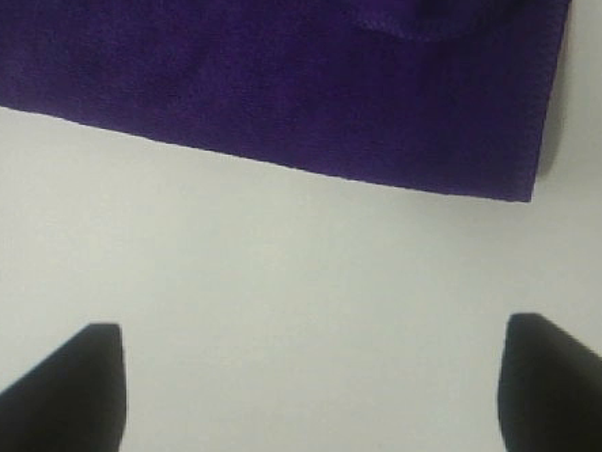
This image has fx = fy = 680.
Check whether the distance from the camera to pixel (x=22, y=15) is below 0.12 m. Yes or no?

No

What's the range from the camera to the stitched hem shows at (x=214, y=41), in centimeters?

The stitched hem shows at (x=214, y=41) sits about 24.0 cm away.

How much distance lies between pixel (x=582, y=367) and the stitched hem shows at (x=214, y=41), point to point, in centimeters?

Around 18.1 cm, point to point.

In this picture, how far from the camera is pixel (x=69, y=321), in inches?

Close to 11.7 in.

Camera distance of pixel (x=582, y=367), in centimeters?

Estimated at 9.7 cm.

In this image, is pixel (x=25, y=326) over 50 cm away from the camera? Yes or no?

No

